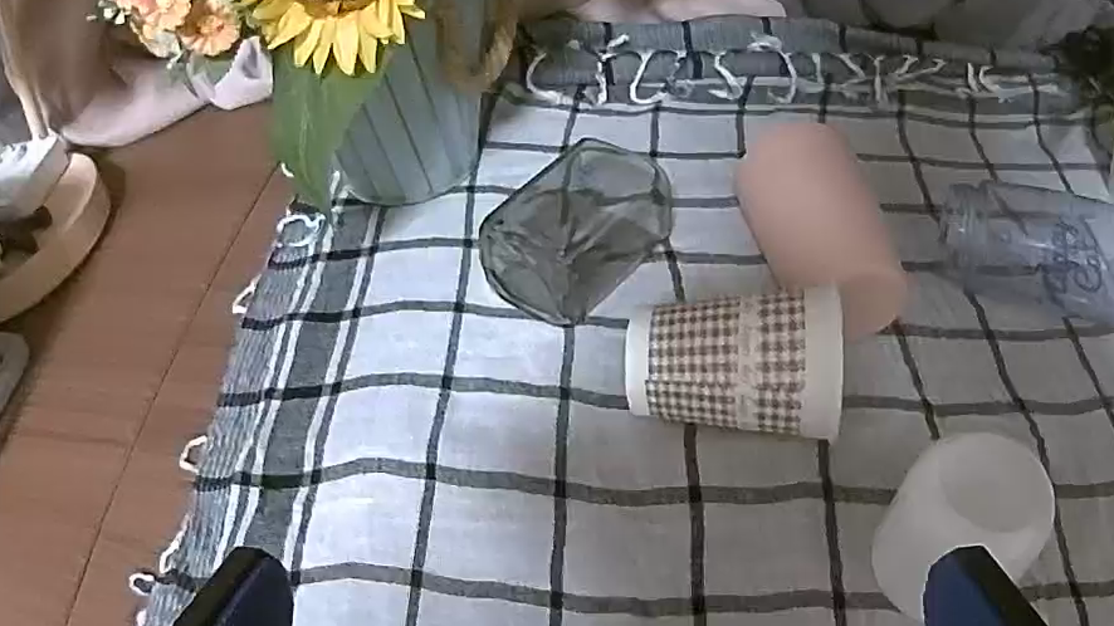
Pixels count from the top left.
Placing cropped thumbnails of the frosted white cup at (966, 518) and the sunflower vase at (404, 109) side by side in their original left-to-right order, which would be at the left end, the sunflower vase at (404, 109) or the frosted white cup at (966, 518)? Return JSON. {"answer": "the sunflower vase"}
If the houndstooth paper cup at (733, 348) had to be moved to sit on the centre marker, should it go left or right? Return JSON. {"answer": "left"}
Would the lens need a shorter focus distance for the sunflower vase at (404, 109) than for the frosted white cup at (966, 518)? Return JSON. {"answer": "no"}
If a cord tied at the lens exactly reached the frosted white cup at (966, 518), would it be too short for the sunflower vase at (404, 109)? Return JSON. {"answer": "yes"}
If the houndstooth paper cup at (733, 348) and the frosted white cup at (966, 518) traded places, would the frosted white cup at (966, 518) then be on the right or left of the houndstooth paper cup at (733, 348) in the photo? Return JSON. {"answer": "left"}
